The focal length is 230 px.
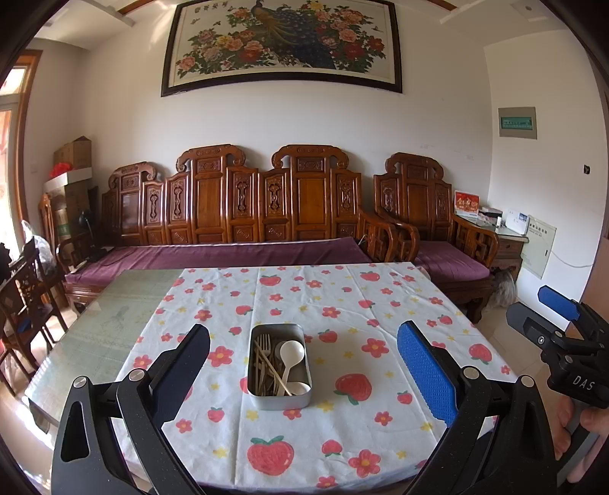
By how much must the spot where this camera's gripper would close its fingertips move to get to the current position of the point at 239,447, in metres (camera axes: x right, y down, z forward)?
(-0.113, 0.294, 0.170)

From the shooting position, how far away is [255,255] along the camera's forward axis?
131.9cm

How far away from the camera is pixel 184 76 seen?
115.0cm

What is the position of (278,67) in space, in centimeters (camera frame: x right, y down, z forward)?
(-18.0, -132.0, 120.9)

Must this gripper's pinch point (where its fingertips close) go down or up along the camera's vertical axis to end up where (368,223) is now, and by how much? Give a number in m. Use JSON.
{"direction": "up", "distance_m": 0.253}

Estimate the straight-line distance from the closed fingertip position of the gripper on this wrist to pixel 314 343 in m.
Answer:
0.468

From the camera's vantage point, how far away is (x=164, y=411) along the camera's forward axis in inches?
2.37

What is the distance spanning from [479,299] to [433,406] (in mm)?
1601

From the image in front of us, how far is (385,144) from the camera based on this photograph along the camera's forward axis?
1.493 m

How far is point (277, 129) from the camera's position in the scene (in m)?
1.416

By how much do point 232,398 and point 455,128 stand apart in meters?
2.238

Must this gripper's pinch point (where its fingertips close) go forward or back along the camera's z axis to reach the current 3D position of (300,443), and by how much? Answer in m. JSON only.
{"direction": "forward", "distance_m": 0.186}

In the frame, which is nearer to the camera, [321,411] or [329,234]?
[321,411]

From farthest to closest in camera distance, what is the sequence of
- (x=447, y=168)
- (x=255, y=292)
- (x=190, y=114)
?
1. (x=447, y=168)
2. (x=190, y=114)
3. (x=255, y=292)

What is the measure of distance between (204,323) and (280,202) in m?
1.078

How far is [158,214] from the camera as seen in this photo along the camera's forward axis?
1.463m

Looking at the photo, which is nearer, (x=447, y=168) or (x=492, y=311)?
(x=492, y=311)

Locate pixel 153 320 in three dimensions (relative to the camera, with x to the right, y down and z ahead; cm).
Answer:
(-46.7, 19.0, 59.8)

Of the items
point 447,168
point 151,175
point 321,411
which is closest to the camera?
point 321,411

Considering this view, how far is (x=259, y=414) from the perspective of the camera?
37.2cm

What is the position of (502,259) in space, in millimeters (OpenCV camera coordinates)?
(1460, 5, 1268)

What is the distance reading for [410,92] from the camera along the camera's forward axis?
132.5 cm

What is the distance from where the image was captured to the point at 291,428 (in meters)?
0.347

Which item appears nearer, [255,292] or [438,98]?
[255,292]

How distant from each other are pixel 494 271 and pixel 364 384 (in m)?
1.637

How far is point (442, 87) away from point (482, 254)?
1392 mm

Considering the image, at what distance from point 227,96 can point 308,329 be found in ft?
5.181
